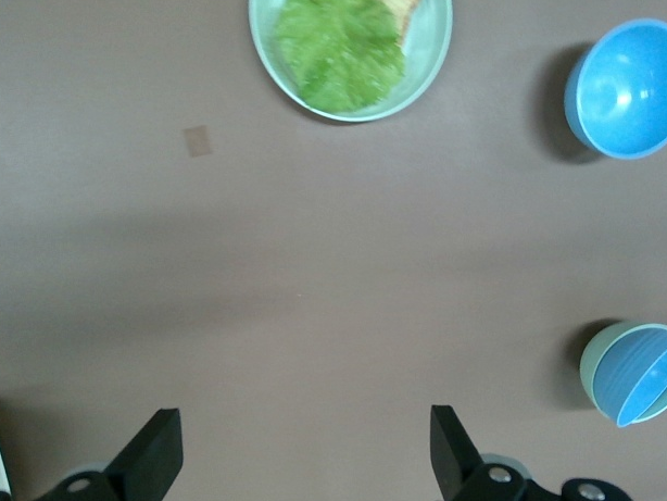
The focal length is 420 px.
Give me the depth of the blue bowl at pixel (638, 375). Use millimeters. approximately 463 mm
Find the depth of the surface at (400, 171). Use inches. approximately 18.9 in
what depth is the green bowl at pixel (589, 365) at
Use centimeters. approximately 51.9 cm
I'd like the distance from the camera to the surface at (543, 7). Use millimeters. approximately 458 mm
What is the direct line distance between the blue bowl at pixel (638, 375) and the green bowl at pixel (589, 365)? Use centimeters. approximately 5.9 cm
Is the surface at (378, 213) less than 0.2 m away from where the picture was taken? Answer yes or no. no
